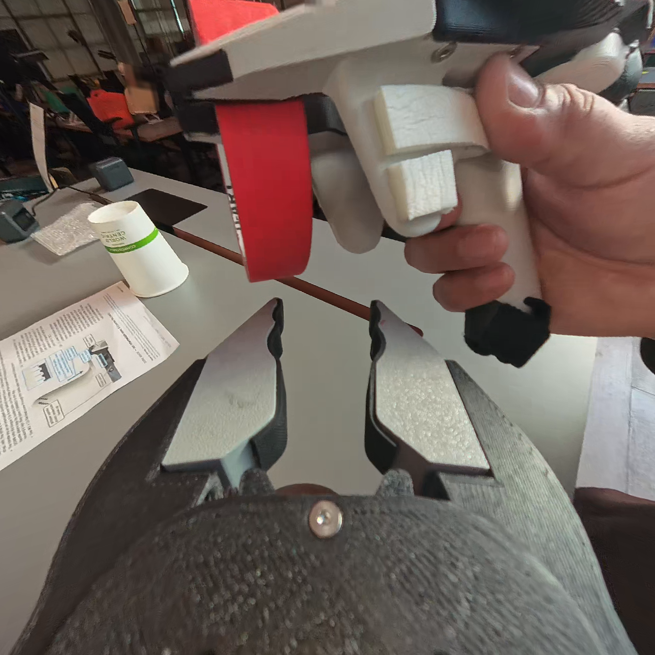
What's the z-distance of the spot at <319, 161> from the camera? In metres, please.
Roughly 0.11 metres.
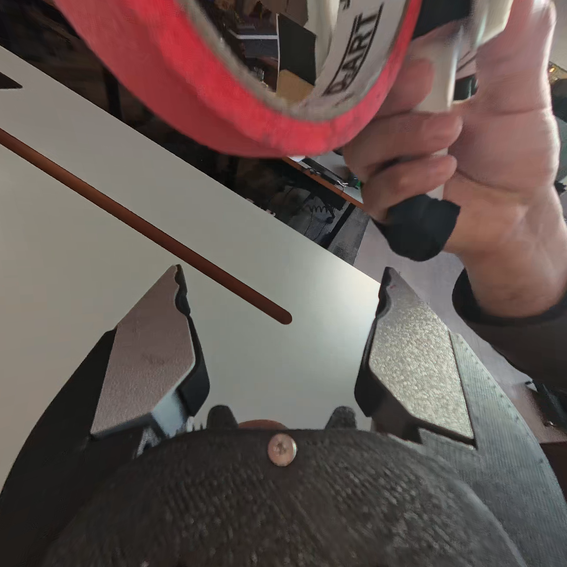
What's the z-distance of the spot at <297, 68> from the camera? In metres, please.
Roughly 1.35 metres.
